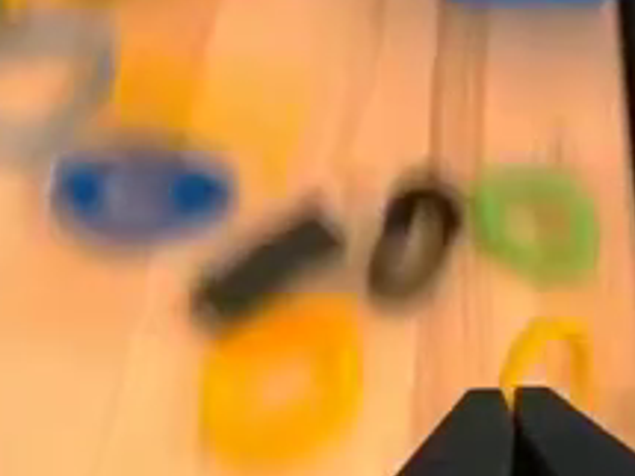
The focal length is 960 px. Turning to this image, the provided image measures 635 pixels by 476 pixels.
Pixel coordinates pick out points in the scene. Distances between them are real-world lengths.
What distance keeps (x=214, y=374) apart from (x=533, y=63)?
0.728 ft

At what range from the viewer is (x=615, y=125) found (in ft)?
1.404

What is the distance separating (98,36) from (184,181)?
7.3cm

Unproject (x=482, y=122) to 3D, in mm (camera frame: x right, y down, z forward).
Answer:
(71, -49, 405)

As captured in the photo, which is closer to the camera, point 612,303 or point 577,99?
point 612,303

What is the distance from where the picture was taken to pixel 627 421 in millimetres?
339

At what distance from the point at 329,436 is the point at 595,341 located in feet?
0.380

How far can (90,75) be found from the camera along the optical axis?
14.33 inches

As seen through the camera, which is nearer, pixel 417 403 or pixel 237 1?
pixel 417 403

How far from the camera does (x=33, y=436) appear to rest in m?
0.285

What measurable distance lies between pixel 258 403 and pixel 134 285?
57 mm

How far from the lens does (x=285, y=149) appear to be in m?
0.369

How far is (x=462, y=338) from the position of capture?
1.119 feet

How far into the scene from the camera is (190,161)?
0.354 m

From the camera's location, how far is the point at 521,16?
0.452m

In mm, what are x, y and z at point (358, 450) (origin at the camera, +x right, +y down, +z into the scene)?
(14, 68, 306)

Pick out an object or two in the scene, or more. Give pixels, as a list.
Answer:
- thin yellow ring [544, 353]

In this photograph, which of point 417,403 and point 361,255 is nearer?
point 417,403
